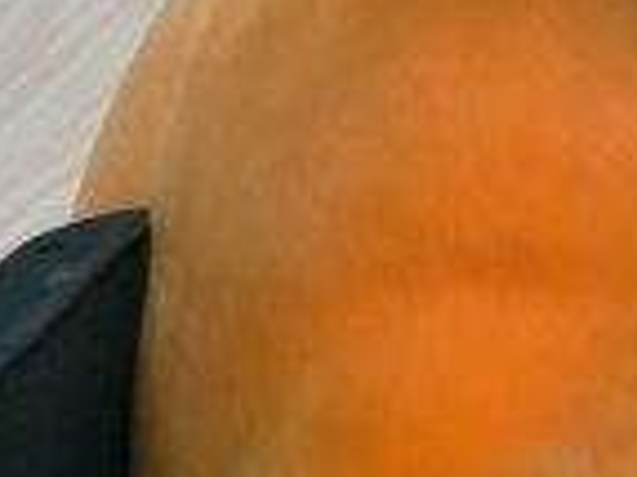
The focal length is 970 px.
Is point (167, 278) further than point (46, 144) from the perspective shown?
No

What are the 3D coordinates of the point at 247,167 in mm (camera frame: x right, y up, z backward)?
(-5, 6, -76)

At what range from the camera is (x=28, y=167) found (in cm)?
21.6

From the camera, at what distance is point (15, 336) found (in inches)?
2.81

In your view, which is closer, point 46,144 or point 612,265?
point 612,265

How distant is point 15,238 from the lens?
20.3cm

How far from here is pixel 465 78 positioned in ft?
0.221

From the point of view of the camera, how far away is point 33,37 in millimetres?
246

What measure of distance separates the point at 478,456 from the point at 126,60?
0.193m

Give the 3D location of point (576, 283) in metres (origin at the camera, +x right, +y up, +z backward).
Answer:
(0.018, -0.003, -0.064)

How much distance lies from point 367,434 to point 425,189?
1.7cm

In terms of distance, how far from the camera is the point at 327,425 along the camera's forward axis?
68 mm

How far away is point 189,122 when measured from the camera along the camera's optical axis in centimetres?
8.3

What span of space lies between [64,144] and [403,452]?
0.559ft

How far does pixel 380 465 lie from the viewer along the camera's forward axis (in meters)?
0.064

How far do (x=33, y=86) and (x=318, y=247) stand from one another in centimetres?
17.8

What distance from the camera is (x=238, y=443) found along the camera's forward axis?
0.244 ft

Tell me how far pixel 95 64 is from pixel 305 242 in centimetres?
17.9

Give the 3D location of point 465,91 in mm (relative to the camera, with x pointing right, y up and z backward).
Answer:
(10, 10, -67)

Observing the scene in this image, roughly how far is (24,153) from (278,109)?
15.5cm
